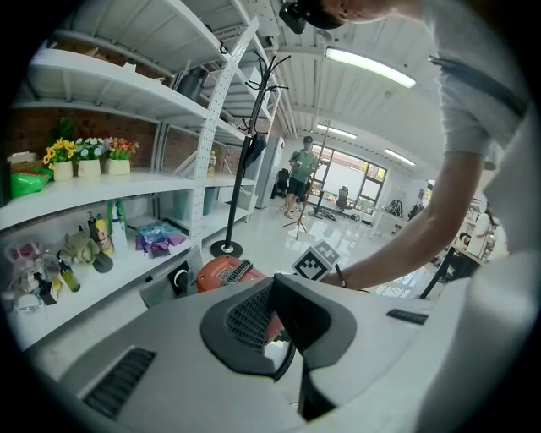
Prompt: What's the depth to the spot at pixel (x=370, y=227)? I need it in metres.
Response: Roughly 4.176 metres

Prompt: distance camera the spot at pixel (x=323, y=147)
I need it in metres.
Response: Roughly 1.586 metres

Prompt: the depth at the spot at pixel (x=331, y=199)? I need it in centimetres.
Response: Roughly 497.1 centimetres

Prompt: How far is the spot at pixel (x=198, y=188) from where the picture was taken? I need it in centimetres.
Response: Roughly 74.8 centimetres

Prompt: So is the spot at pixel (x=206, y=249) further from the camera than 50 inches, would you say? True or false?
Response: False

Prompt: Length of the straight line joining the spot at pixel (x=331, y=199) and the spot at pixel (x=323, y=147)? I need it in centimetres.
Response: Roughly 382.1 centimetres

